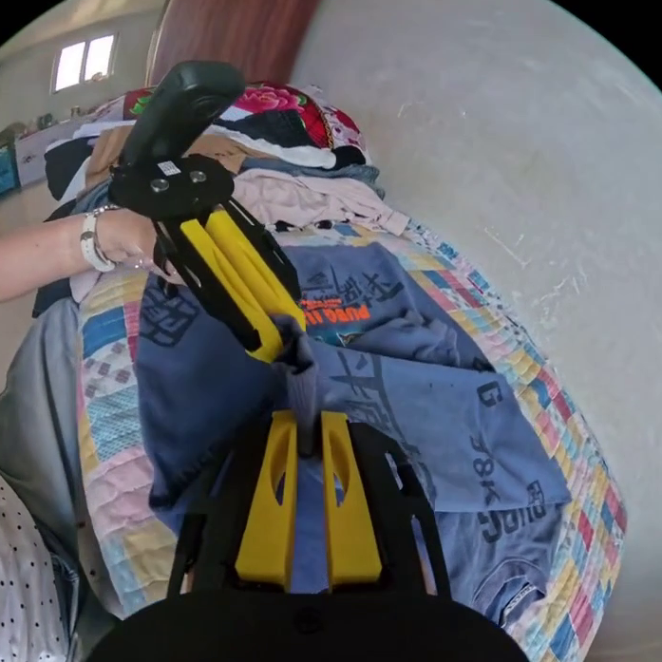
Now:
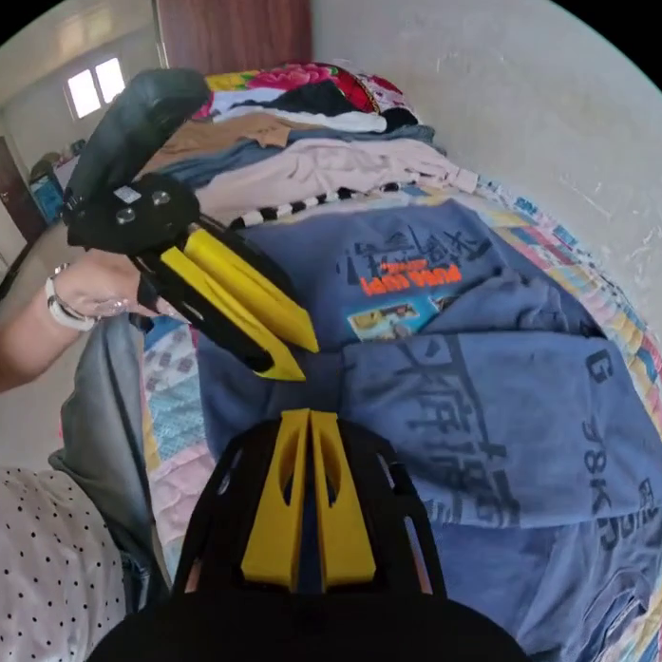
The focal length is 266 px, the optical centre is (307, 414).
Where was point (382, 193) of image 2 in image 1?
[316, 229]
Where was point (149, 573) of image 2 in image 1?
[78, 575]
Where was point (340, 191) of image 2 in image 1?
[278, 224]
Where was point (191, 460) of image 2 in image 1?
[127, 461]
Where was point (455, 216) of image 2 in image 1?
[377, 258]
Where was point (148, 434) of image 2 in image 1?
[86, 437]
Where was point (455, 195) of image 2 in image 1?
[382, 237]
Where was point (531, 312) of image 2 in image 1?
[427, 348]
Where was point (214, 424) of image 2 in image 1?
[149, 430]
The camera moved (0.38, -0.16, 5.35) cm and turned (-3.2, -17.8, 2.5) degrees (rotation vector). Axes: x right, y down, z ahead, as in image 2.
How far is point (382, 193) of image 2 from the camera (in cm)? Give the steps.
Same point in image 1: (316, 229)
Lens distortion: too large to triangulate
Estimated depth: about 45.9 cm
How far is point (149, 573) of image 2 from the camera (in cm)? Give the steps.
Same point in image 1: (78, 575)
Lens distortion: too large to triangulate
Estimated depth: about 34.0 cm
